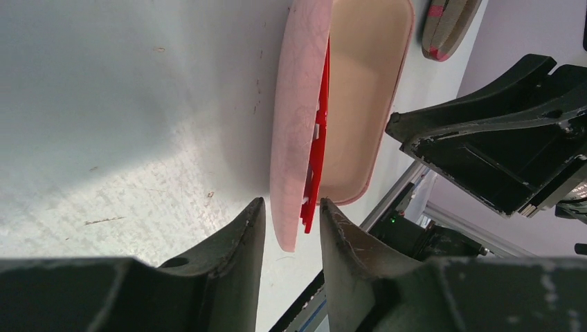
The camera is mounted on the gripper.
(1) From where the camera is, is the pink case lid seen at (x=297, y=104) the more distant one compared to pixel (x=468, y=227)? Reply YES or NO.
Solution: NO
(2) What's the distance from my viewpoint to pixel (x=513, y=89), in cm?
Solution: about 20.6 centimetres
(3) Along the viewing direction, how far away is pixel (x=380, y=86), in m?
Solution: about 0.194 metres
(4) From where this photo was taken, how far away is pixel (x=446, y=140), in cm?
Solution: about 17.9 centimetres
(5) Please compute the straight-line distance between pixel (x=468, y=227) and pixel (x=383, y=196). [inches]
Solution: about 17.9 inches
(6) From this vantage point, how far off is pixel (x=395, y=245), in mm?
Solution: about 497 millimetres
